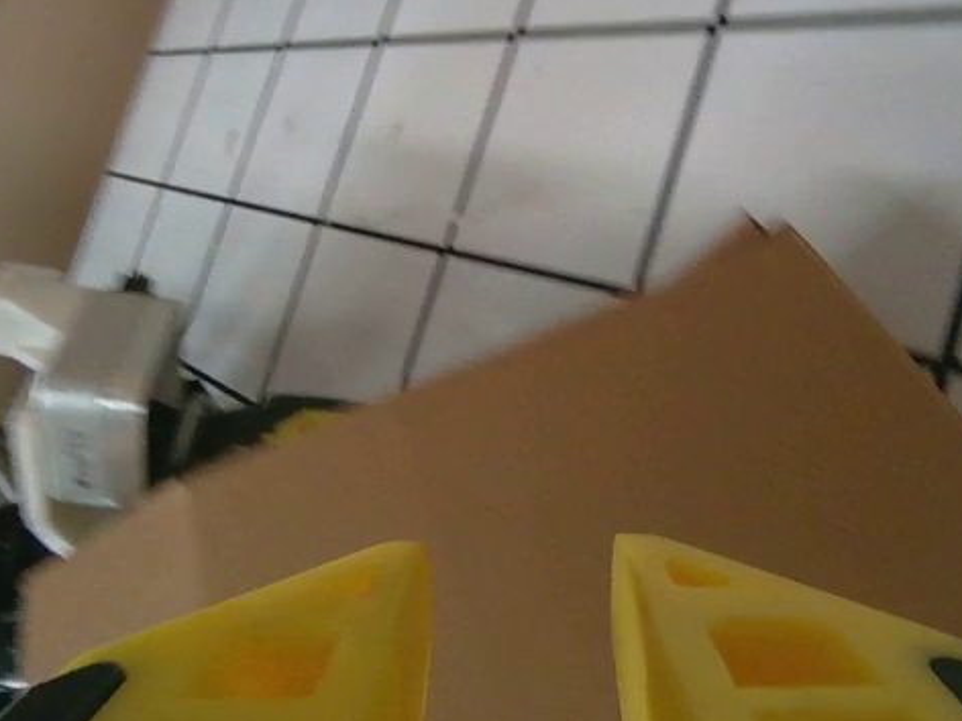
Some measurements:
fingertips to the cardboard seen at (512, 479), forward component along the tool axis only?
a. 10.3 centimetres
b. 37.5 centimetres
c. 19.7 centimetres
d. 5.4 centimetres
d. 5.4 centimetres
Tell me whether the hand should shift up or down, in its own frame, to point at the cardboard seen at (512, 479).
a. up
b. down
b. down
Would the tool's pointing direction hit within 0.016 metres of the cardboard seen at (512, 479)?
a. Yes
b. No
b. No
